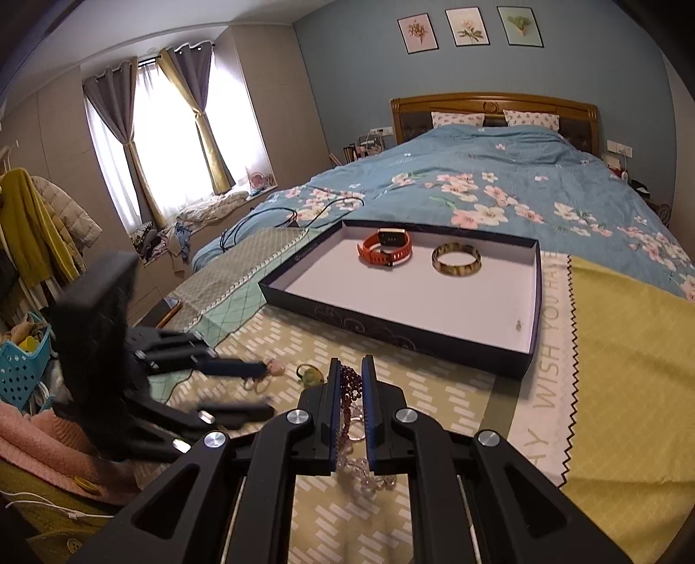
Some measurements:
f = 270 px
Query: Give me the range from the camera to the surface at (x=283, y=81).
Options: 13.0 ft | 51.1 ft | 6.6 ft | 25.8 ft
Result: 6.6 ft
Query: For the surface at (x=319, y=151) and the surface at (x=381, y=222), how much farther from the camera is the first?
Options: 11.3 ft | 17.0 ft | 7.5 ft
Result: 7.5 ft
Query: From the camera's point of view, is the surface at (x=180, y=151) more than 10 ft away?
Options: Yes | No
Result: No
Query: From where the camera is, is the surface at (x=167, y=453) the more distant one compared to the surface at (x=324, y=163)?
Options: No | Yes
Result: No
